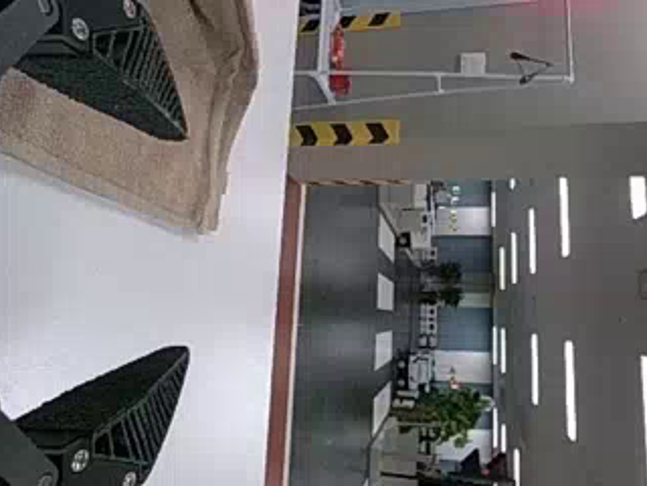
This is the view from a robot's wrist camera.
[request] Find out if pixel x=623, y=418 is farther than 31 feet from the camera
[reply] Nope
[request] How distant is pixel x=528, y=331 from pixel x=294, y=250?
[reply] About 23.8 feet
[request] Would you say pixel x=498, y=47 sits under 10 feet away from the camera?
[reply] Yep
[request] Nearer to camera: pixel x=294, y=250, or pixel x=403, y=408?
[reply] Pixel x=294, y=250
[request] Relative to pixel x=599, y=387, how far back does pixel x=528, y=331 sit?
[reply] About 13.5 feet
[request] 30 feet — is pixel x=310, y=424 closer than that to the camera?
[reply] Yep
